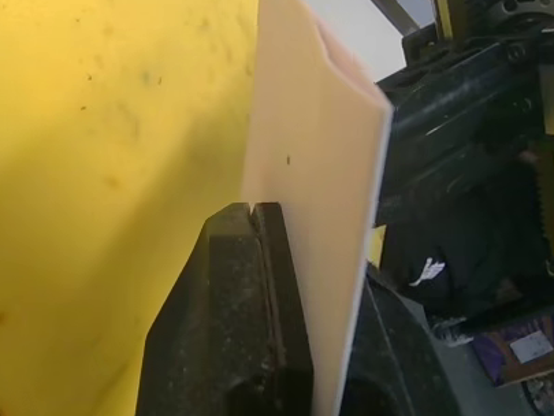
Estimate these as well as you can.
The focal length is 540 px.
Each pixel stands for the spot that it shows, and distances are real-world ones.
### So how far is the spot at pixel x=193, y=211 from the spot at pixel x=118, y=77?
6.4 cm

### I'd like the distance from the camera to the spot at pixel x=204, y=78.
25.8 cm

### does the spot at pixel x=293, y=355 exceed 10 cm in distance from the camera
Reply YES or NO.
NO

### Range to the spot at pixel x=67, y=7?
21.3 cm

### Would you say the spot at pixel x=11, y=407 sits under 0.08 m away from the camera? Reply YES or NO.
NO

